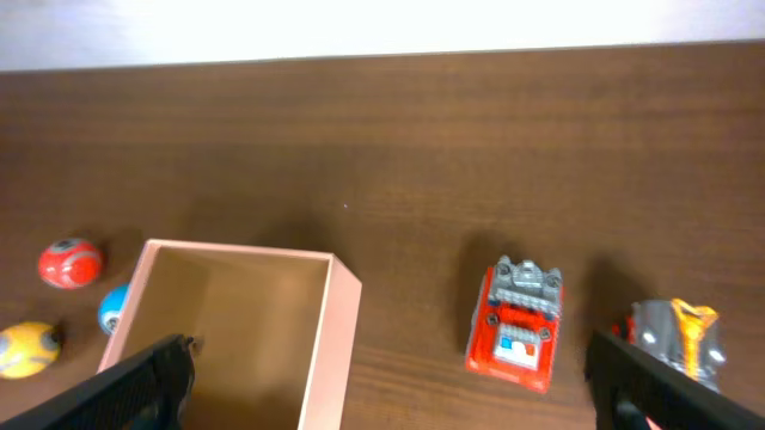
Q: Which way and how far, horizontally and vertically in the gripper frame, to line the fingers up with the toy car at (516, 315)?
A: It's 10.7 cm to the right and 12.8 cm down.
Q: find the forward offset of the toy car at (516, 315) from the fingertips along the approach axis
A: 17.2 cm from the fingertips.
